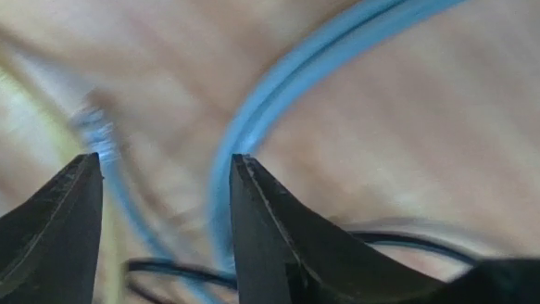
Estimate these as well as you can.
Query: Find the depth of the spot at pixel (214, 225). I need it in cm. A rough figure will do.
Result: 27cm
Query: I need to know if the spot at pixel (212, 248) is closer than 12cm to the camera. Answer yes or no.
Result: no
Query: What's the depth to the spot at pixel (411, 65), in cm? A rough figure will do.
Result: 19cm
